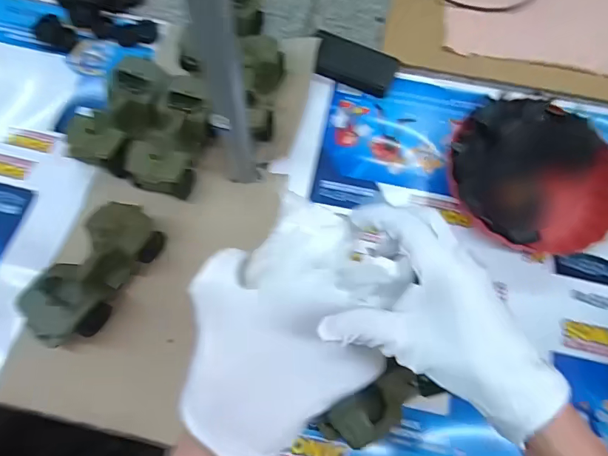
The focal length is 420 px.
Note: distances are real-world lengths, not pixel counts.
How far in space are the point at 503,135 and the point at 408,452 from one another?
43.5cm

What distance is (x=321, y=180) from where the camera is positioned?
63.5cm

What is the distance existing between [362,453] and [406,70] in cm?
56.3

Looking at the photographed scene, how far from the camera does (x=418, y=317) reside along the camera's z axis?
25.3cm

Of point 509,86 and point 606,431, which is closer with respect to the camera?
point 606,431

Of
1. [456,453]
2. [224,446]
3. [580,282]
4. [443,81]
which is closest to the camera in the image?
[224,446]

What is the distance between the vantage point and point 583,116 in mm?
592

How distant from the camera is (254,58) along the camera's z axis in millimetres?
617

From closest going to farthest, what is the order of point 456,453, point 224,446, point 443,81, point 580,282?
point 224,446
point 456,453
point 580,282
point 443,81

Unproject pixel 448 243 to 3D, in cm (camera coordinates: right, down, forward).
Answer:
(9.1, 1.0, 26.8)

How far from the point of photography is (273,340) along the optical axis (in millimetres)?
290

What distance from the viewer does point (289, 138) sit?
644 millimetres

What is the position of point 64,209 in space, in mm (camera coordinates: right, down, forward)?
(-366, -29, 648)

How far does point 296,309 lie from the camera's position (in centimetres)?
29.5

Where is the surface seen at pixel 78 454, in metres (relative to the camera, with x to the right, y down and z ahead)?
(-0.500, 0.504, 0.941)

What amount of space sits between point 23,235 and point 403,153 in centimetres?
55.7

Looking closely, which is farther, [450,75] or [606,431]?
[450,75]

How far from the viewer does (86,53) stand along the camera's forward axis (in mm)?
709

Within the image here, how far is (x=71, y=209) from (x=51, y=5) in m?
0.379

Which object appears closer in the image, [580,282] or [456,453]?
[456,453]

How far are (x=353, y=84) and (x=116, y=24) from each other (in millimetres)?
415

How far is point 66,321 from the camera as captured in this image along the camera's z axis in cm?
49.2

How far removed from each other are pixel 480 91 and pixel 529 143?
0.365 feet
